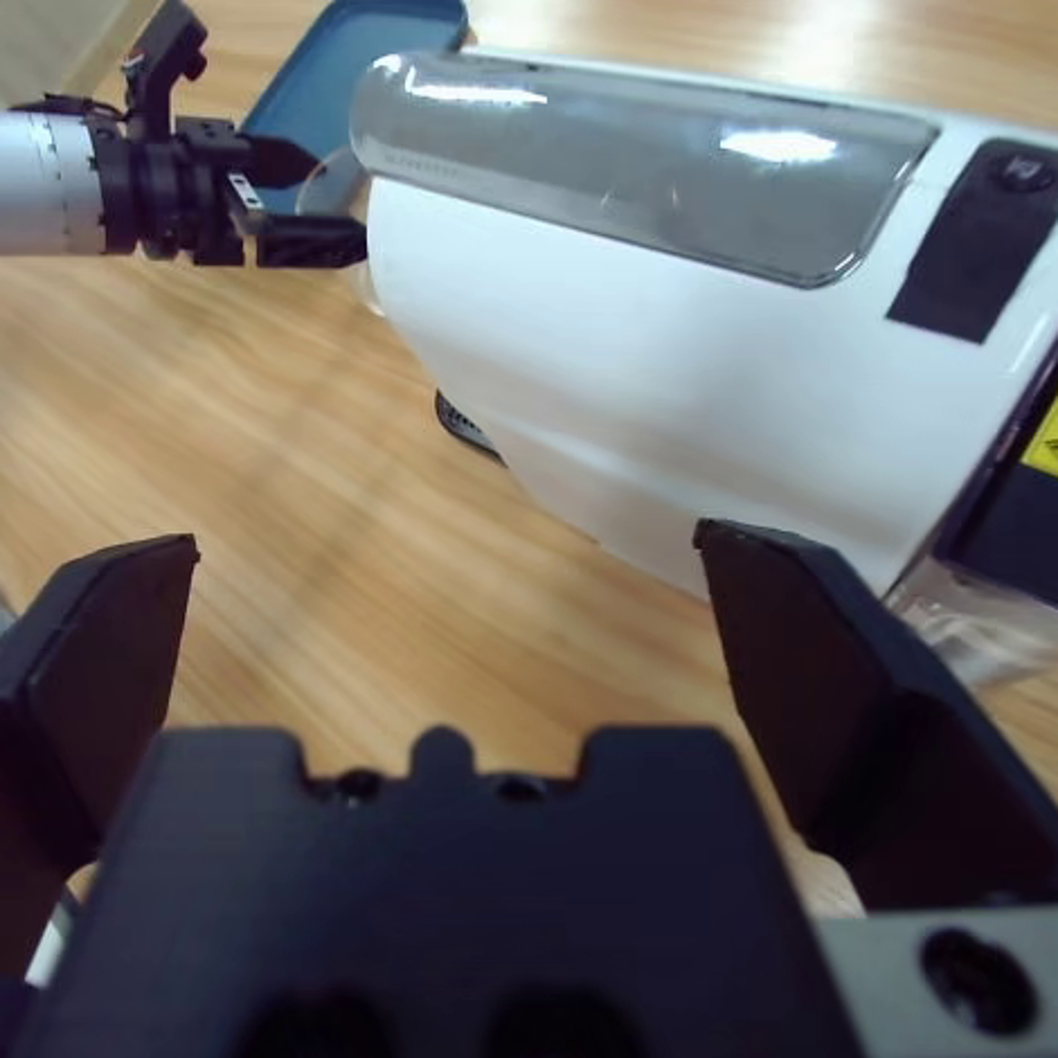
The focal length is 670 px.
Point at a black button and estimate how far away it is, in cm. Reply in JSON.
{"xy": [1023, 174], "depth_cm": 13.2}
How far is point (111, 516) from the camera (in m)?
0.537
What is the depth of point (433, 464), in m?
0.435
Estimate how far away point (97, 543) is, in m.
0.534
